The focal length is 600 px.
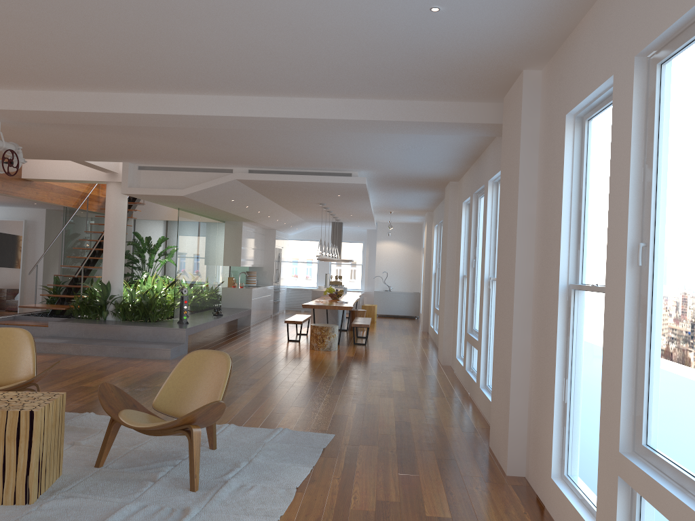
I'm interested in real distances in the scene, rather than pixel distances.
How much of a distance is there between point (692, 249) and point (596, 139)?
135 centimetres

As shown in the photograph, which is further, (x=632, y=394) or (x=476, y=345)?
(x=476, y=345)

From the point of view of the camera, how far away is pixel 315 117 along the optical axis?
509 cm

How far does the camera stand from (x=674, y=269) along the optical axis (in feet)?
7.49

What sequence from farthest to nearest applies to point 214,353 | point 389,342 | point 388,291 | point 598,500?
point 388,291 > point 389,342 > point 214,353 > point 598,500

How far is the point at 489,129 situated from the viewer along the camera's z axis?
5218 mm

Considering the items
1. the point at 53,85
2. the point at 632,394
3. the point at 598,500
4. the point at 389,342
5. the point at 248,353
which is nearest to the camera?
the point at 632,394

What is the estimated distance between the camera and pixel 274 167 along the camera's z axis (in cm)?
826

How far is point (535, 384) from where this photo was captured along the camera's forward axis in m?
3.97

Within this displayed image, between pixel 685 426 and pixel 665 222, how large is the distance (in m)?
0.78

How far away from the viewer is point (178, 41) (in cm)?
391

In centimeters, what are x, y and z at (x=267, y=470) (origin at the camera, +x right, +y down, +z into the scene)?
(-54, 140, 401)

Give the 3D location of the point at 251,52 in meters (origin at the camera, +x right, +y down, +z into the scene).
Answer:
(-0.65, -1.40, 4.05)

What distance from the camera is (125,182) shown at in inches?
331

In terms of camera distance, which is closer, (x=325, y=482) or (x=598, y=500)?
(x=598, y=500)

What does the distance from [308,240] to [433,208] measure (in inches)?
248

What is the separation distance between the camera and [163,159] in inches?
314

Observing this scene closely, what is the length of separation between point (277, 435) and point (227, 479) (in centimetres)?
104

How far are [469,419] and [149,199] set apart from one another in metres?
5.82

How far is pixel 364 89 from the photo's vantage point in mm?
4770

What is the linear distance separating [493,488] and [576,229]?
173 cm

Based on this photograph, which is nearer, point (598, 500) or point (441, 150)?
point (598, 500)

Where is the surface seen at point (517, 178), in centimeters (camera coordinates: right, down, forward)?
(119, -57, 420)
